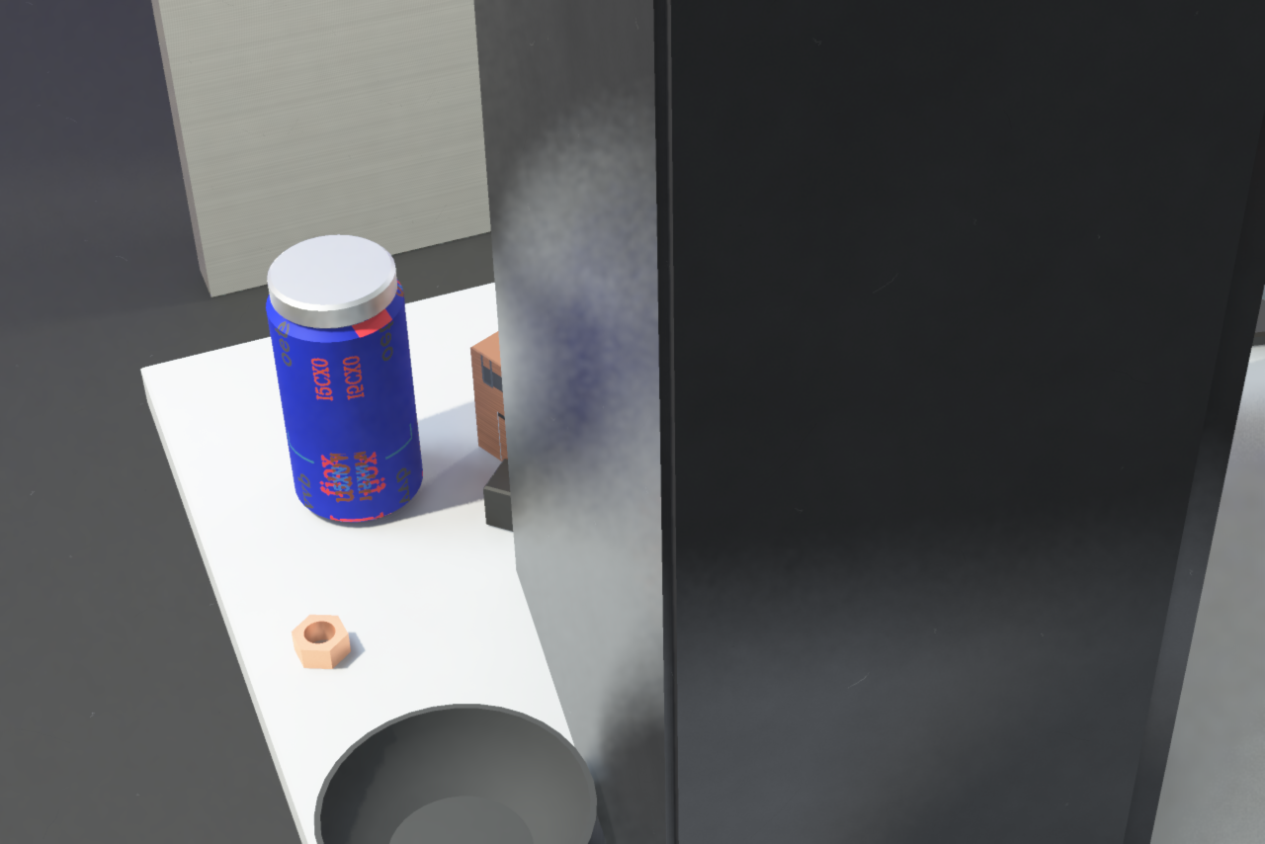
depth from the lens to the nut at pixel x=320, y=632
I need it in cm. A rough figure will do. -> 112 cm.
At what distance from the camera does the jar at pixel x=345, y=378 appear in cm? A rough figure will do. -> 113 cm.
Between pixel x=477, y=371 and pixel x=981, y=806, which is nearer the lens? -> Pixel x=981, y=806.
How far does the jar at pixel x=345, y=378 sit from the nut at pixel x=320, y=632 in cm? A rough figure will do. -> 13 cm.
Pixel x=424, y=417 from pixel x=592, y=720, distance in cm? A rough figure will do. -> 32 cm.
